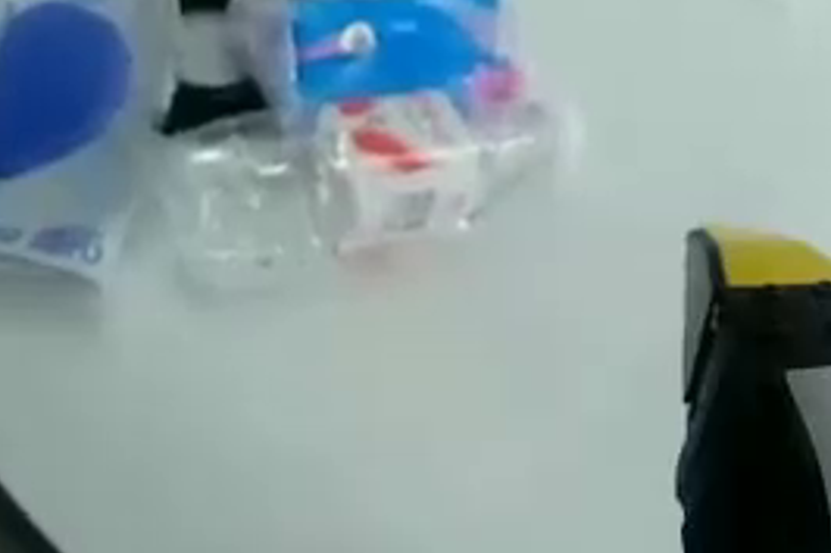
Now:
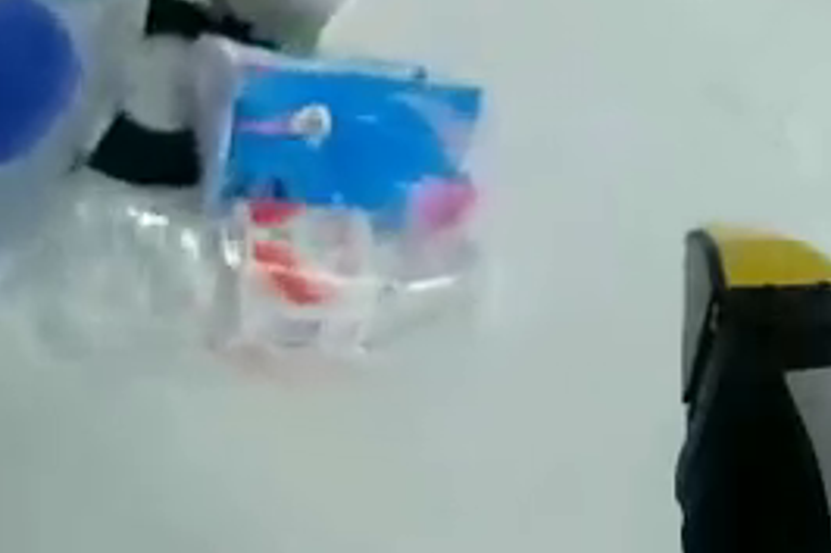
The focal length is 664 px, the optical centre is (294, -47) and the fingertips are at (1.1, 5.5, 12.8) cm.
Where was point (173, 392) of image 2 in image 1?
[301, 306]
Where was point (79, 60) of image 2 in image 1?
[126, 46]
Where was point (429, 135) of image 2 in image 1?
[459, 30]
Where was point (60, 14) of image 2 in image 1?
[97, 10]
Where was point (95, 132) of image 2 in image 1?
[163, 100]
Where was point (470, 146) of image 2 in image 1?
[498, 32]
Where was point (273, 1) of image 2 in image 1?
out of view
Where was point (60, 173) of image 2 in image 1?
[142, 137]
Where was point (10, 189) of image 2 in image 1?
[98, 165]
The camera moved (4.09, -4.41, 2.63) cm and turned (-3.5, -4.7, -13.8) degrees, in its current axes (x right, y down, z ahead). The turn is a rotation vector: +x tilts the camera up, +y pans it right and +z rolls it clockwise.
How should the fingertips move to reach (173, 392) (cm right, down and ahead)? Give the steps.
Same point in image 1: (301, 306)
Lens distortion: too large to triangulate
Estimated depth ≈ 20.8 cm
Right of the camera ≈ -4.6 cm
Down from the camera ≈ 16.6 cm
Offset = (right, down, depth) - fingertips = (-4.6, 16.6, 20.8) - (1.1, 5.5, 12.8) = (-5.7, 11.1, 8.0) cm
Between the fingers? no
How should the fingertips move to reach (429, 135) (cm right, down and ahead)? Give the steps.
Same point in image 1: (459, 30)
Lens distortion: small
Corrected for the turn = (459, 30) rotated by (3.5, 4.7, 13.8) degrees = (497, 35)
Parallax in y = 35 - 135 = -100 px
Pixels from centre = 35 - (-47) = 82 px
Depth = (focal length · move down - pixels from centre · move ahead) / parallax = (664 · (-4.41) - 82 · 2.63) / (-100) = (-2928.24 - 215.66) / (-100) = -3143.9 / (-100) = 31.4 cm
Right of the camera ≈ 6.7 cm
Down from the camera ≈ 9.1 cm
Offset = (right, down, depth) - fingertips = (6.7, 9.1, 31.4) - (1.1, 5.5, 12.8) = (5.6, 3.6, 18.6) cm
Between the fingers? no
